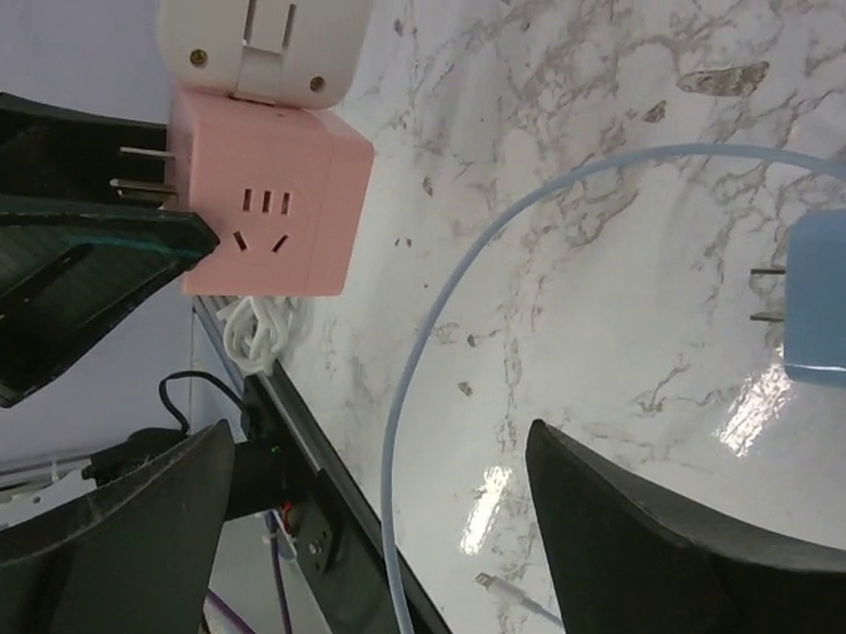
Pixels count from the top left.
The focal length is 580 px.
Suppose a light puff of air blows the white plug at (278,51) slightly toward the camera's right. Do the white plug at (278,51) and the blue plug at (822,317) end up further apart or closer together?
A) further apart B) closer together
B

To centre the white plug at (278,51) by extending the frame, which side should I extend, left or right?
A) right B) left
B

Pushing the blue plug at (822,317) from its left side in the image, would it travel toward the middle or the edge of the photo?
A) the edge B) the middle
A

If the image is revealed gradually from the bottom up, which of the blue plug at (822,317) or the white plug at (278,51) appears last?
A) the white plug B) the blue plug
A

